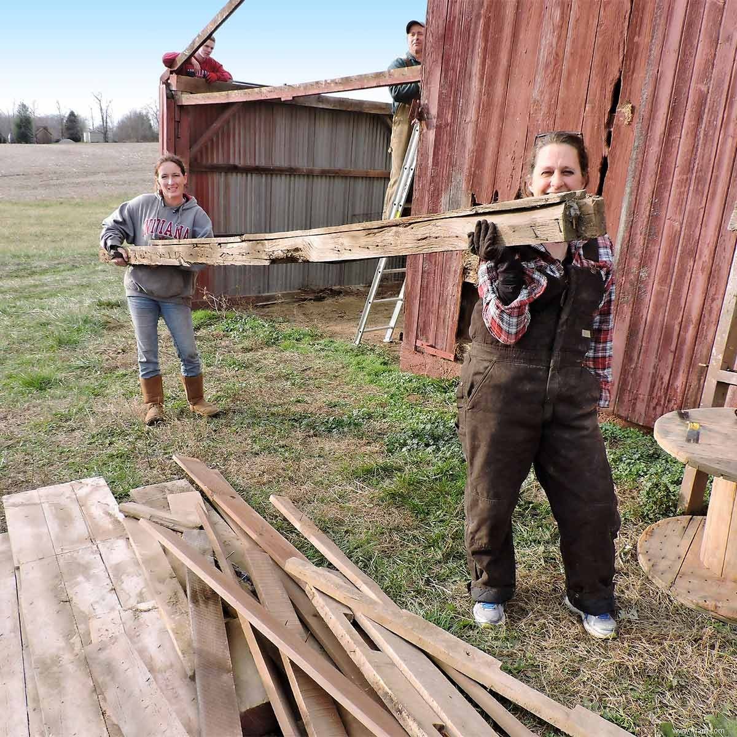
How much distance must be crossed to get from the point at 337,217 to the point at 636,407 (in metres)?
7.84

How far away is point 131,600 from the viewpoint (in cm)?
292

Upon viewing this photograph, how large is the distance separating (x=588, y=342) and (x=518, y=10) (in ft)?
13.1

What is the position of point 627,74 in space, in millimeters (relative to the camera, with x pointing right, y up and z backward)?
(1950, 2219, -4734)

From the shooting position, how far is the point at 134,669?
243cm

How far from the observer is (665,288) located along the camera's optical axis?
15.6 feet

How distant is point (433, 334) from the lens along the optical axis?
21.6 feet

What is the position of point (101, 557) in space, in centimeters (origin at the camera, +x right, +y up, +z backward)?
(-139, -98, -326)

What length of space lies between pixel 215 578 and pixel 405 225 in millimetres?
1740

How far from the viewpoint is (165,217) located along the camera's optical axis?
5.00 m

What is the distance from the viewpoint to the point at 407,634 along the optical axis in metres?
2.55

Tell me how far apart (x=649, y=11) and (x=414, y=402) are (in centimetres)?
359

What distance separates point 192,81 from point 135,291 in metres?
5.00

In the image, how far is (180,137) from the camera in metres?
8.93

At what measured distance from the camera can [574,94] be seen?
199 inches

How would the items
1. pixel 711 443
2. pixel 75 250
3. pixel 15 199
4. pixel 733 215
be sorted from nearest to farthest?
pixel 711 443 < pixel 733 215 < pixel 75 250 < pixel 15 199

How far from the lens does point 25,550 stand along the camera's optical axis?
3.28 m

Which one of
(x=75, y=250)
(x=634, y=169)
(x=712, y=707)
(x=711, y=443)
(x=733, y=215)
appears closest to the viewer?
(x=712, y=707)

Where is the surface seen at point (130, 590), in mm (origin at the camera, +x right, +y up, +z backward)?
(-1133, -1057, -2992)

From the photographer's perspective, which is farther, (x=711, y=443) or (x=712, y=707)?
(x=711, y=443)

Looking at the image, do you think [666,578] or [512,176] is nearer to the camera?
[666,578]

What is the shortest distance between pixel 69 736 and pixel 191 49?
7923 mm

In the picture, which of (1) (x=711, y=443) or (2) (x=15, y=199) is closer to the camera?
(1) (x=711, y=443)
